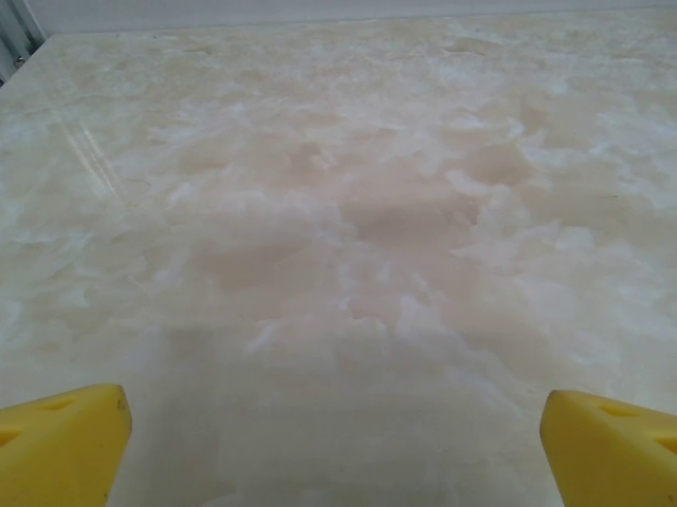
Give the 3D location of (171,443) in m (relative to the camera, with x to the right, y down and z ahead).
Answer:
(-0.057, 0.067, 0.149)

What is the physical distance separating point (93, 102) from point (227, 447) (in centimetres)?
27.1

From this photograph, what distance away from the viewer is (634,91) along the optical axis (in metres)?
0.27

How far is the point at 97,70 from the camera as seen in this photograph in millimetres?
329

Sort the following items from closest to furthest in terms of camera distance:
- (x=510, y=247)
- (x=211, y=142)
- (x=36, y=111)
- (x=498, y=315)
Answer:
(x=498, y=315) → (x=510, y=247) → (x=211, y=142) → (x=36, y=111)

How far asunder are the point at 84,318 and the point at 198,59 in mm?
237

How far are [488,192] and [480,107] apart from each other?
0.08 m

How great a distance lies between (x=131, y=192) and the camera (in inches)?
9.22

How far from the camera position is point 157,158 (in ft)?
0.83

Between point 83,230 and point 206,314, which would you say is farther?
point 83,230

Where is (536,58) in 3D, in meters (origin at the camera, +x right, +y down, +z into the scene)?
(0.153, -0.148, 0.307)

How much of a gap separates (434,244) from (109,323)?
0.15 m

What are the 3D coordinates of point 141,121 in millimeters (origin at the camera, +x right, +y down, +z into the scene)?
(-129, -91, 279)

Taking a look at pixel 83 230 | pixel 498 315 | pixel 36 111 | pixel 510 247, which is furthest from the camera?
pixel 36 111

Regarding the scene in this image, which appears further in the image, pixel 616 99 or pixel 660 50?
pixel 660 50

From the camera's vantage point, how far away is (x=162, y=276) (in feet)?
0.64

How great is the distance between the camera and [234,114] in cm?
27.8

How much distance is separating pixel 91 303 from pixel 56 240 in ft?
0.17

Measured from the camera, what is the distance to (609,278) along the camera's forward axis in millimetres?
183

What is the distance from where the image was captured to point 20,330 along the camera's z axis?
18.1 centimetres

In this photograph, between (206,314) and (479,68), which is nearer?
(206,314)

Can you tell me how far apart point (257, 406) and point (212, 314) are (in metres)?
0.05

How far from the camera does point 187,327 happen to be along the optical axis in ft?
0.58
